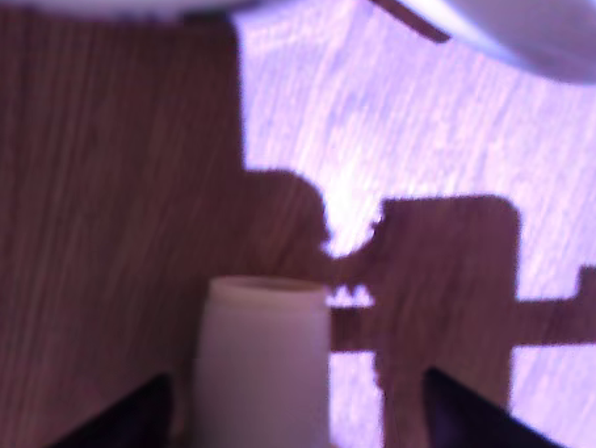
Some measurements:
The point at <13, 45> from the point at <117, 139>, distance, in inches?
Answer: 1.0 in.
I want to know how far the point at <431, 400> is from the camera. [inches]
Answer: 4.7 in.
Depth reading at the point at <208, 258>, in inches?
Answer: 5.1 in.
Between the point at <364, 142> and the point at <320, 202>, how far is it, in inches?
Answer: 0.6 in.
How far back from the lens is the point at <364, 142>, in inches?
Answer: 5.0 in.
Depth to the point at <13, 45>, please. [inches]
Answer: 4.6 in.
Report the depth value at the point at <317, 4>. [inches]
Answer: 4.7 in.
